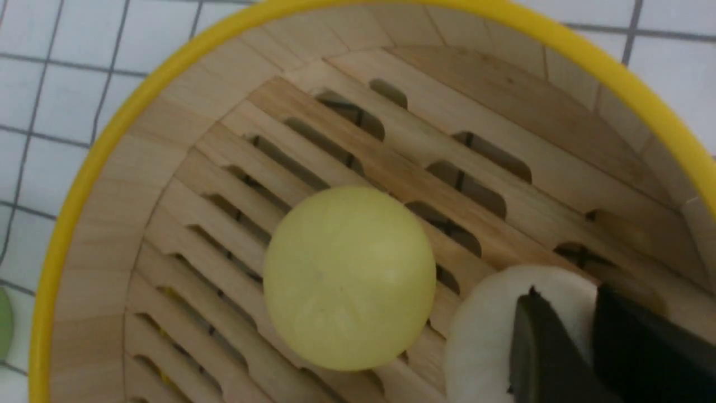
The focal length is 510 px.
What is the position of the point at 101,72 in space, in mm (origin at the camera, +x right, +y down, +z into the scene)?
(-149, -77, 285)

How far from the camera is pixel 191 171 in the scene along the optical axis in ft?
0.668

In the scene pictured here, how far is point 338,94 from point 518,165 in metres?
0.071

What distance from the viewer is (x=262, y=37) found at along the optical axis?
0.169m

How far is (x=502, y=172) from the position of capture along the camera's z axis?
0.161m

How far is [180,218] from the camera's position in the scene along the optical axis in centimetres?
20.5

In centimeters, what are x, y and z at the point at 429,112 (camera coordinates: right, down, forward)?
(2.1, -3.3, 17.2)

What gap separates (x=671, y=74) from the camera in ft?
0.554

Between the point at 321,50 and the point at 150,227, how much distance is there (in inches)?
3.92

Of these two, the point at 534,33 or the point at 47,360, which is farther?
the point at 47,360

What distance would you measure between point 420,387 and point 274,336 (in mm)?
57

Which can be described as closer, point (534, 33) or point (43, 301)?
point (534, 33)

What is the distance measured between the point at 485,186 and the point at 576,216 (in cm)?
2.9

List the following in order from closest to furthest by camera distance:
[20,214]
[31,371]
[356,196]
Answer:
[356,196] → [31,371] → [20,214]

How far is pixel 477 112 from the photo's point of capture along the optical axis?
0.542 feet

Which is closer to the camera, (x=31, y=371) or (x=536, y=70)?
(x=536, y=70)

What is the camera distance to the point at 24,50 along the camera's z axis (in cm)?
31.6

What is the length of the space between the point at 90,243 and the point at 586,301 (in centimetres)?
16.7

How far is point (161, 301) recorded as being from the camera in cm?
20.4

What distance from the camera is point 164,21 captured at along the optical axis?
0.268m

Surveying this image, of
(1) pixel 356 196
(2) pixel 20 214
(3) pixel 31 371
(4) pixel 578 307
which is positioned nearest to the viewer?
(4) pixel 578 307

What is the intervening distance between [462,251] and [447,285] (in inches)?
0.51

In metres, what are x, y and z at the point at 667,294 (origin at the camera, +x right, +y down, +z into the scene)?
(0.082, 0.023, 0.140)
